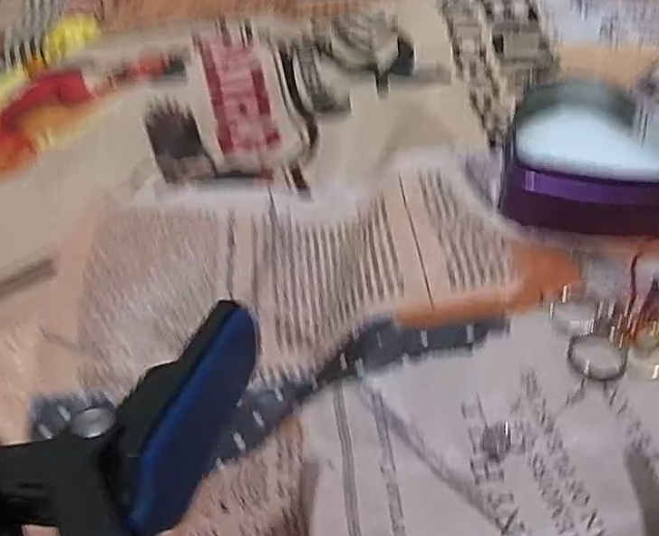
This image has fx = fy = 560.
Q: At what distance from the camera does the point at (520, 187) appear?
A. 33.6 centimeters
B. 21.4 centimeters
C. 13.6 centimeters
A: B
